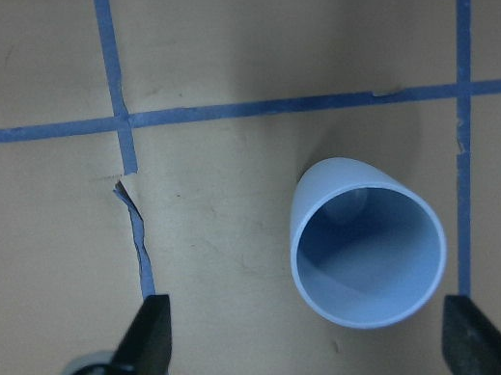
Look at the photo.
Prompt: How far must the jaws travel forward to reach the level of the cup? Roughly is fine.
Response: Approximately 14 centimetres.

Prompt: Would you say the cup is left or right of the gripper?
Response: The answer is right.

